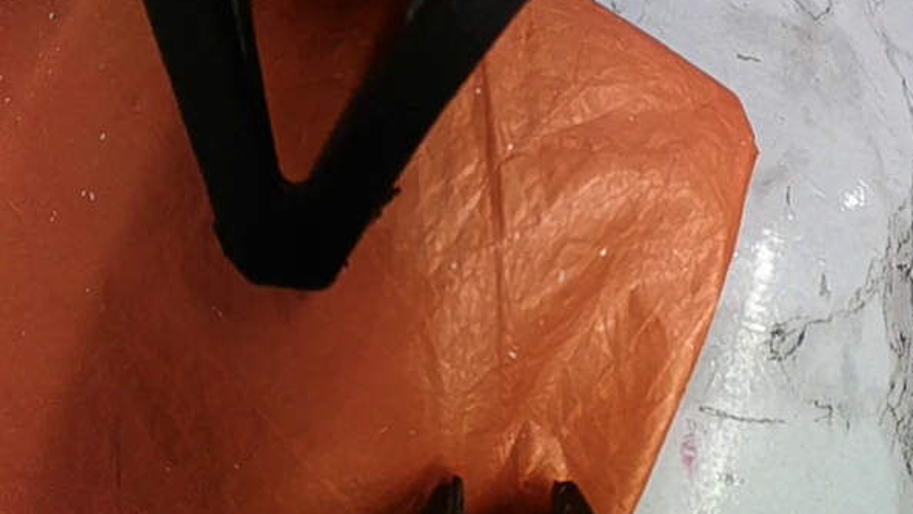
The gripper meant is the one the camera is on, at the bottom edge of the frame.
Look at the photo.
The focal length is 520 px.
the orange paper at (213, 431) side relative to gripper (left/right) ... Left.
